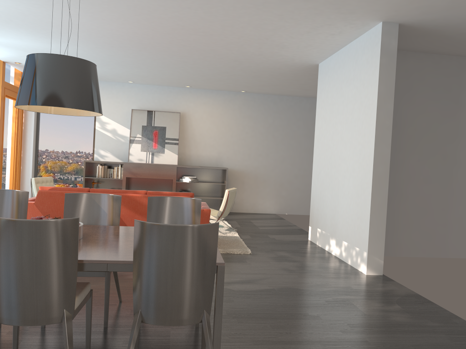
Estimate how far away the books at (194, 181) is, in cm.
993.6
